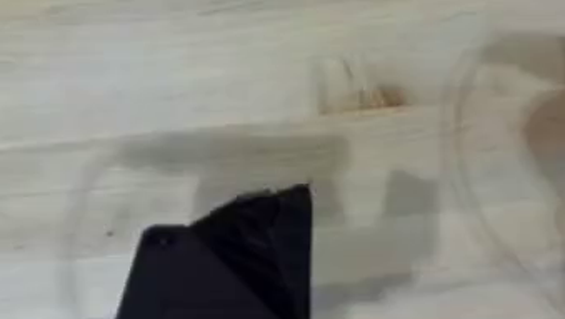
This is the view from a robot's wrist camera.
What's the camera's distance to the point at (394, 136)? 0.505 metres
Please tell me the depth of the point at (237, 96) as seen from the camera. 0.497 metres
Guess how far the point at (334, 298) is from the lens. 0.495 metres
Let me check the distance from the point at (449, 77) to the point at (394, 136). 0.070 metres
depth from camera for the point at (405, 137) 0.506 metres
